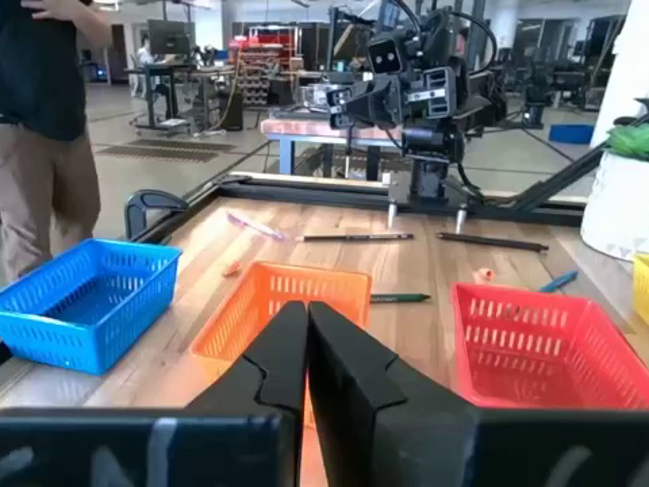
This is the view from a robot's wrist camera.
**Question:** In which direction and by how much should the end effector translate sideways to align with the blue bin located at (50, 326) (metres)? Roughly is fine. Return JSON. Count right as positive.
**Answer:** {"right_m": -0.18}

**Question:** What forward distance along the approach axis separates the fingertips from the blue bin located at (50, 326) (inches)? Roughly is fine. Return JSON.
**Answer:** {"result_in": 8}

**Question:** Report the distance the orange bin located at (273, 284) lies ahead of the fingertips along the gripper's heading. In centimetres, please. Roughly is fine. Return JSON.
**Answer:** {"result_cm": 28}

